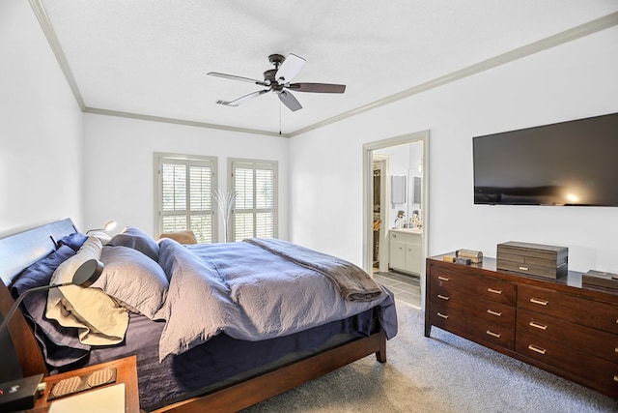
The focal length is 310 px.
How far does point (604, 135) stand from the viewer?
2146mm

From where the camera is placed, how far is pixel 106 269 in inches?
65.5

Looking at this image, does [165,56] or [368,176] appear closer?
[165,56]

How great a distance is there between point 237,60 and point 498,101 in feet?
8.00

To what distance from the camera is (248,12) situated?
6.91 ft

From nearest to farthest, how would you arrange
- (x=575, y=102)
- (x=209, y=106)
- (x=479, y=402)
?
(x=479, y=402) < (x=575, y=102) < (x=209, y=106)

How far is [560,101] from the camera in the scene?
2.44m

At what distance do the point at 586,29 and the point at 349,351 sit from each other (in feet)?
9.68

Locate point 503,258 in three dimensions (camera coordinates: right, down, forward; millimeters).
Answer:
(1538, 412, 2418)

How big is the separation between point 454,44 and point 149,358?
3095 millimetres

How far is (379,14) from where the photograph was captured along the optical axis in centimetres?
212

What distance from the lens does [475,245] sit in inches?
120

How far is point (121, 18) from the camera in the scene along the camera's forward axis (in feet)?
7.16

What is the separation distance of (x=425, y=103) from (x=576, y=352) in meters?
2.60

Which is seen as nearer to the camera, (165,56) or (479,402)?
(479,402)

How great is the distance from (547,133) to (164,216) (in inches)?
195

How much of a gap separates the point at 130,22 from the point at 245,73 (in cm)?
111

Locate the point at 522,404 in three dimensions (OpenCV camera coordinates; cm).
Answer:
(138, 128, 197)

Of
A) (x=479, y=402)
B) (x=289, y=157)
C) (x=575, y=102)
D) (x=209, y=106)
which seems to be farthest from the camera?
(x=289, y=157)

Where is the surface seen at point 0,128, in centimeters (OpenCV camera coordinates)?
(-158, -40, 157)

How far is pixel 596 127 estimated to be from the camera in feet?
7.16

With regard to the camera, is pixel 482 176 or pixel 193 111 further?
pixel 193 111

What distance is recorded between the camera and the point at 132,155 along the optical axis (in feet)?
15.3
